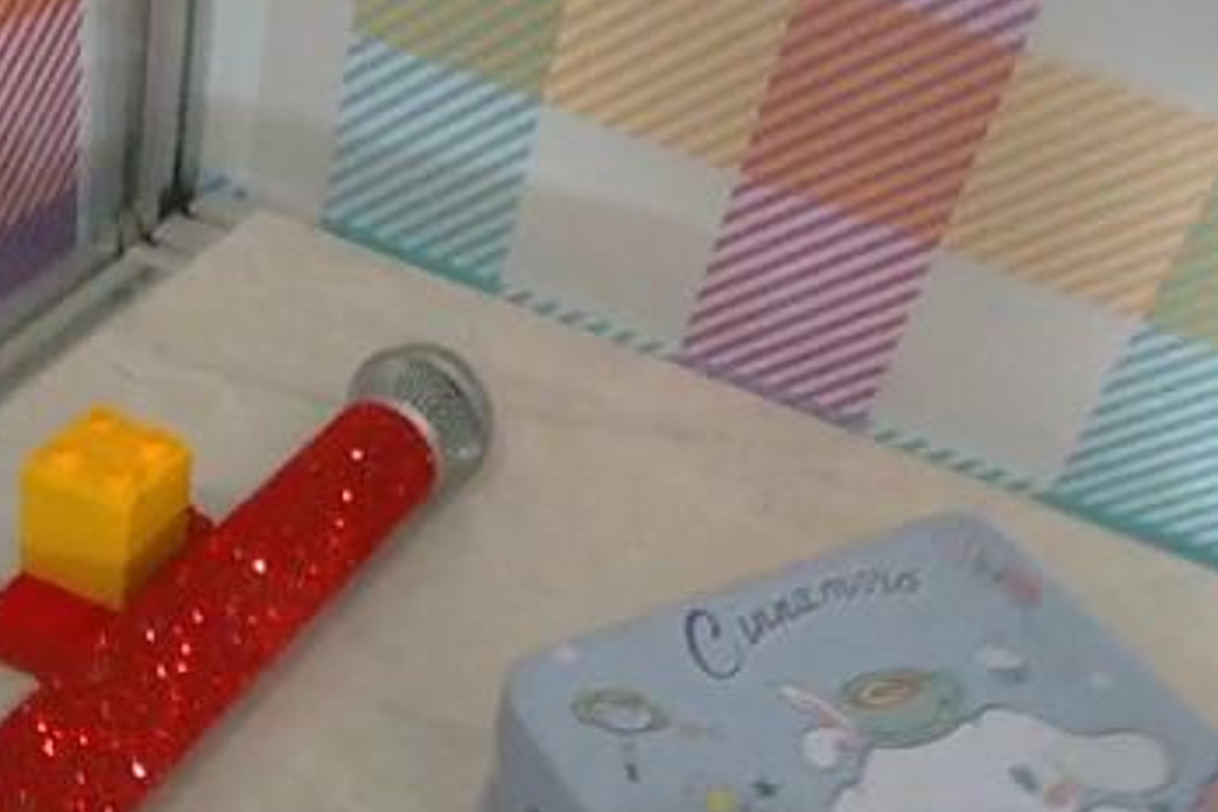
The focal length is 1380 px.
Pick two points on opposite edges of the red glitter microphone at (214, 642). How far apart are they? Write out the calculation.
Physical size ≈ 3.7 cm
Opposite edges: (154, 580), (251, 681)
Size in pixels = √((251 − 154)² + (681 − 580)²) = 140 px
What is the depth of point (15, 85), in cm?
52.7
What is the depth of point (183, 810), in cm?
35.0
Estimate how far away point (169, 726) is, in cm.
33.7
